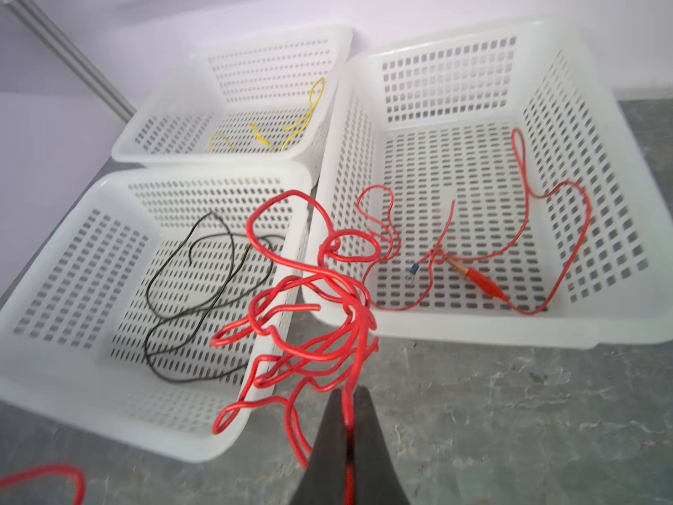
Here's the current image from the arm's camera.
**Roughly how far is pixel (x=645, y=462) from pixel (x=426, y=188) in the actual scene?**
29.9 cm

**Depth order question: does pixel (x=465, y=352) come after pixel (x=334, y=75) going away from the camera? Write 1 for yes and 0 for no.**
0

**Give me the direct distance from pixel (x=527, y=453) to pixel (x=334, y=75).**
43.1 cm

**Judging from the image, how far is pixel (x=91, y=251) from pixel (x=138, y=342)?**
13.5 cm

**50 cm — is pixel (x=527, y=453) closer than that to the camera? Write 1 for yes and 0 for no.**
1

